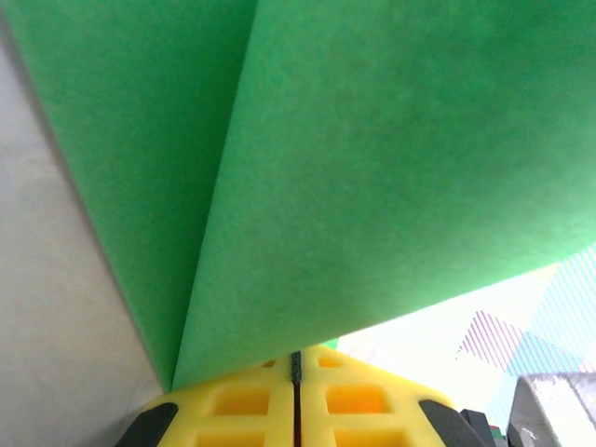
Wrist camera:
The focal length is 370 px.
Query: How far into the scene is the paper located at <353, 168>, counting from the camera?
(A) 1cm (B) 4cm (C) 2cm (D) 9cm
Result: B
Query: Pixel <129, 79> further away than pixel <131, 416>?
(A) No (B) Yes
Result: A
Query: What's the z-distance of pixel <453, 52> from the camera?
(A) 4cm (B) 5cm
Result: A
Query: Please compute the straight-line distance between pixel <131, 416> and the paper located at <353, 168>.
(A) 6cm (B) 3cm
Result: A
Query: Is it pixel <515, 204> or pixel <207, 386> that's closer to the camera?
(A) pixel <207, 386> (B) pixel <515, 204>
Result: B
Query: Camera-to-pixel <512, 173> range?
(A) 4cm (B) 2cm (C) 1cm
Result: A
Query: Could you estimate how far pixel <476, 382> is from the camera?
(A) 33cm (B) 8cm (C) 66cm (D) 17cm
Result: C
